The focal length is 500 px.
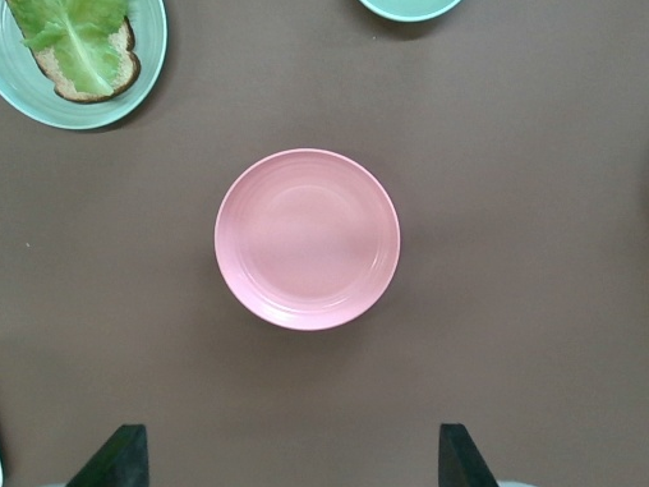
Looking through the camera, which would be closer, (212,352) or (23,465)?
(212,352)

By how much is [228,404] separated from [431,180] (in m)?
0.356

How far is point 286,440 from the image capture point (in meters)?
0.606

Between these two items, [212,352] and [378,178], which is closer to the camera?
[378,178]

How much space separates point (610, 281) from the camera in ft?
1.822

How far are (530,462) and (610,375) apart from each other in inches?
5.65

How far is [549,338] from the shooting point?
57.1cm

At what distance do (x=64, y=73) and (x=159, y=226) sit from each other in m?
0.180

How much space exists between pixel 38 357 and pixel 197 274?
0.224m

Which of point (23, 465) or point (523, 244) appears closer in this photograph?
point (523, 244)

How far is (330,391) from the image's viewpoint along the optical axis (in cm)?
59.1

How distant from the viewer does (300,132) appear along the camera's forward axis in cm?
53.0

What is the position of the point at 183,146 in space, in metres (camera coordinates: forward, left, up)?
(0.536, 0.153, 0.105)

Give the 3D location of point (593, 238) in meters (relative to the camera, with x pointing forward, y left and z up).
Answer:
(0.546, -0.299, 0.006)

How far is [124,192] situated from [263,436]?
1.094 feet

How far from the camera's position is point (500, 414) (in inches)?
23.30

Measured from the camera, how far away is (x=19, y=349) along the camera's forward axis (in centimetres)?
58.8

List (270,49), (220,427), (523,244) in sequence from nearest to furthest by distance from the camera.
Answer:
1. (270,49)
2. (523,244)
3. (220,427)

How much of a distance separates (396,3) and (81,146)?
0.365 metres

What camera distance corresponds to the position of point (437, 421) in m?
0.595

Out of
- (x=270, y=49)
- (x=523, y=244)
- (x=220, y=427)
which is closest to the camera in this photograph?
(x=270, y=49)

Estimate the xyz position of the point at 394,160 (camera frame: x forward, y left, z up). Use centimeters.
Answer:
(53.4, -7.5, 8.9)

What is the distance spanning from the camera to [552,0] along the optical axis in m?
0.497
